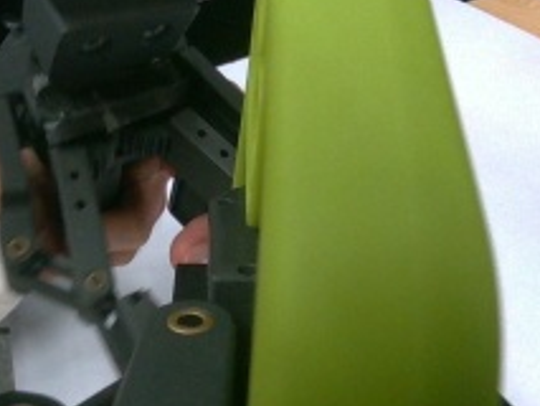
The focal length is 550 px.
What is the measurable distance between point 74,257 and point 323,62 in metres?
0.11

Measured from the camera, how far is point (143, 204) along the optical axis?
0.20m

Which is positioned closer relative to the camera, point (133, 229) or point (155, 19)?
point (155, 19)

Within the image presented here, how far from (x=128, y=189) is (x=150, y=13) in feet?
0.22

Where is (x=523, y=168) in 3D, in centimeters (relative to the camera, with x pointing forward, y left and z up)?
(40.3, -17.3, 2.4)

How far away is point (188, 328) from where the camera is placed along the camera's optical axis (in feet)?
0.23

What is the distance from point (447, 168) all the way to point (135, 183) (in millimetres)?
161

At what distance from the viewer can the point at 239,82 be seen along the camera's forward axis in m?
0.52

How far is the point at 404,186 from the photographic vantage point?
5.2cm

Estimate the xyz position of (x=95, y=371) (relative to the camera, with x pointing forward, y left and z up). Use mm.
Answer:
(310, 102, -98)

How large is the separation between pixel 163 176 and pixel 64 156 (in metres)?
0.05

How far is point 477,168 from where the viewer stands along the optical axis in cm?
40.8

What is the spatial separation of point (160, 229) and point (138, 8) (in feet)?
0.81

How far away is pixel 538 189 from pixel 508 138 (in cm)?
5.8

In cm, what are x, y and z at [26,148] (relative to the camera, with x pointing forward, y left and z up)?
(16.3, 7.6, 1.7)

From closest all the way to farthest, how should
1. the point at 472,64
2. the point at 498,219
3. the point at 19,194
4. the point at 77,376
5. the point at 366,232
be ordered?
the point at 366,232 → the point at 19,194 → the point at 77,376 → the point at 498,219 → the point at 472,64

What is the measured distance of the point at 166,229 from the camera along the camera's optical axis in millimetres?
389

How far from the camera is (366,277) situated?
0.05m

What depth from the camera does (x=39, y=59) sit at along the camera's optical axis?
16.3 centimetres

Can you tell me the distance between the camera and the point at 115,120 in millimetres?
171

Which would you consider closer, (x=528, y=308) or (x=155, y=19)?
(x=155, y=19)

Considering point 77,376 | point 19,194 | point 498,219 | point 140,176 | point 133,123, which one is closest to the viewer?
point 19,194

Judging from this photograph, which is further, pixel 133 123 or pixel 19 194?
pixel 133 123
